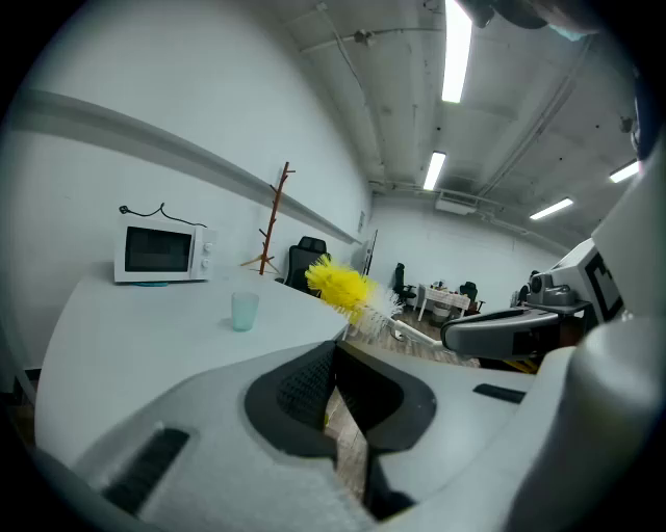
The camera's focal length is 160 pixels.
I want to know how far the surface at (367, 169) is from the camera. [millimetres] Approximately 3180 millimetres.
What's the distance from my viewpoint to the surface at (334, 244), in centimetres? Approximately 301.0 centimetres.
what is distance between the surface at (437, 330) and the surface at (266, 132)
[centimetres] Approximately 375.0 centimetres.
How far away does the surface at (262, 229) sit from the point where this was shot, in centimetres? Approximately 143.0 centimetres.
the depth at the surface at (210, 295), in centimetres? Approximately 52.1 centimetres.
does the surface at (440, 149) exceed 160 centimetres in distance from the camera Yes.
